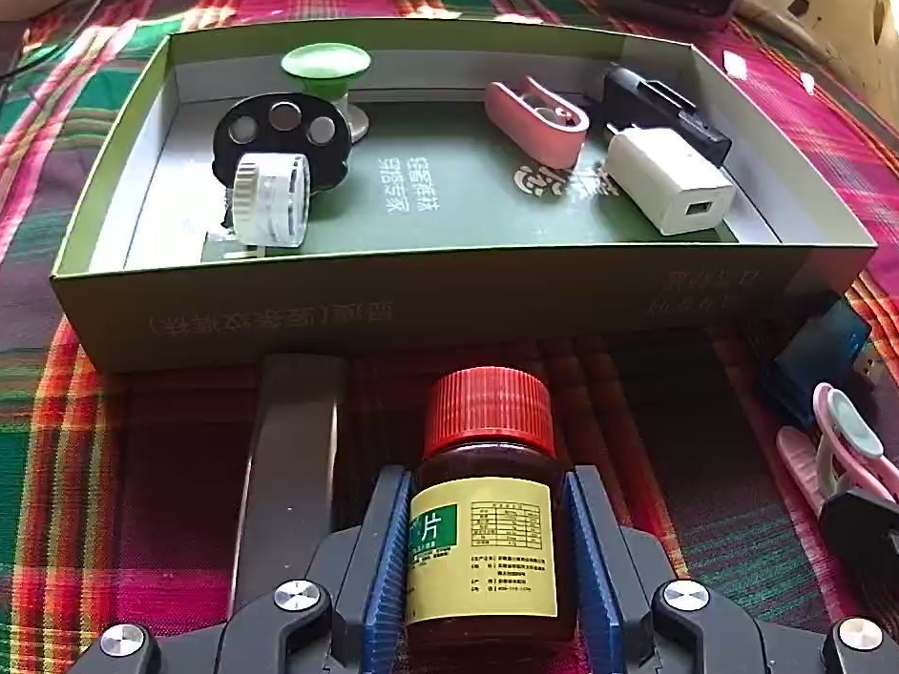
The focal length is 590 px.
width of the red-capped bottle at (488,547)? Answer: 2.8 cm
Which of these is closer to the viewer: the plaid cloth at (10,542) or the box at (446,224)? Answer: the plaid cloth
